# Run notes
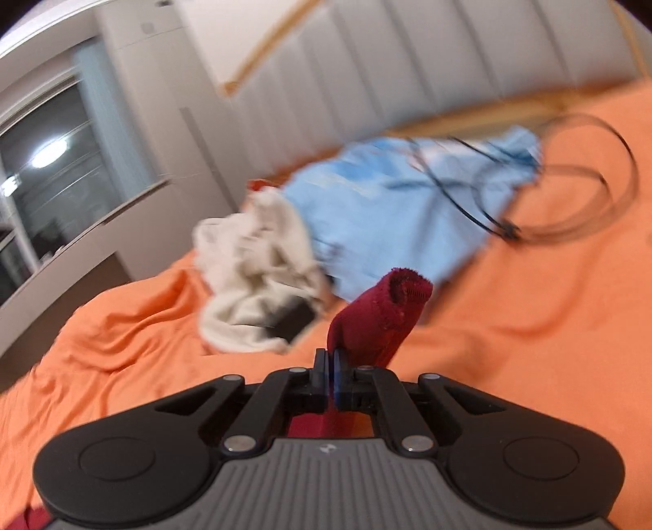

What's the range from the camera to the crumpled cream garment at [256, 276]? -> Approximately 471 millimeters
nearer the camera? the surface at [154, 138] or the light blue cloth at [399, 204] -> The light blue cloth at [399, 204]
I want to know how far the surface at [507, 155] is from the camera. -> Approximately 354 millimeters
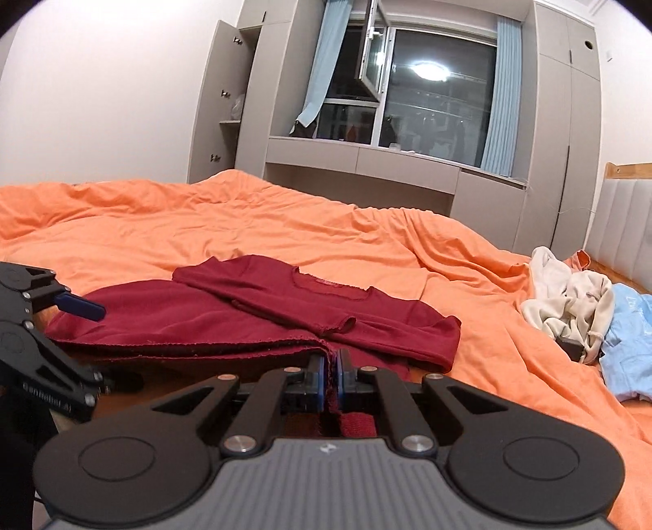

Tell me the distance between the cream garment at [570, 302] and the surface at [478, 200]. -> Approximately 1353 millimeters
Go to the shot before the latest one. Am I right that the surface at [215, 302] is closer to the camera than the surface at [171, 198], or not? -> Yes
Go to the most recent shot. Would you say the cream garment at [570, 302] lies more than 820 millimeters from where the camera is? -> No
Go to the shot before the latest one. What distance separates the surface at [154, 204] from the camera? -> Approximately 1463 millimeters
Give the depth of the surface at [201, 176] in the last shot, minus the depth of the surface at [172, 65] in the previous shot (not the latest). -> 839 millimeters
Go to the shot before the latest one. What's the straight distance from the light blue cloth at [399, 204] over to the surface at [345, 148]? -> Approximately 601 millimeters
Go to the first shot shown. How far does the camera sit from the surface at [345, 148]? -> Approximately 835 millimeters
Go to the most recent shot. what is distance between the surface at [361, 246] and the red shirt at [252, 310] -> Approximately 616 millimeters
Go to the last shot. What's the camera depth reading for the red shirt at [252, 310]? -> Approximately 432 millimeters
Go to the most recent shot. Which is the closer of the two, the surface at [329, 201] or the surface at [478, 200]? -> The surface at [329, 201]
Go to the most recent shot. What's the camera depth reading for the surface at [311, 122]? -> Approximately 2104 millimeters
